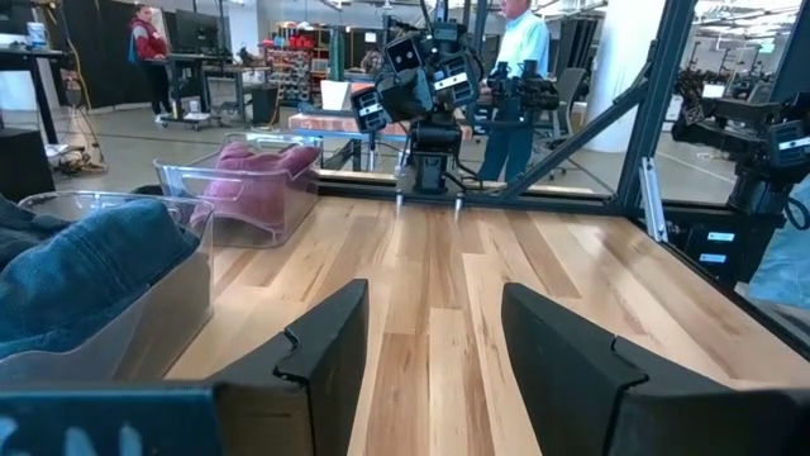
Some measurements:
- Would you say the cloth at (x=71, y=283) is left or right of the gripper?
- left
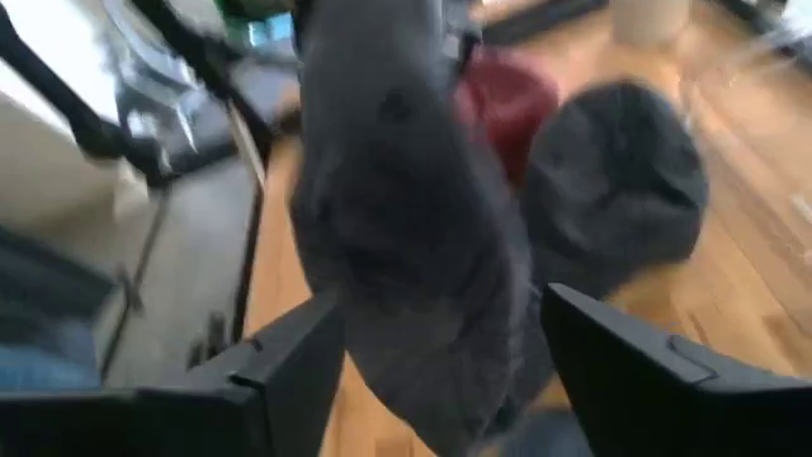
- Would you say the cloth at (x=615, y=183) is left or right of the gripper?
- right
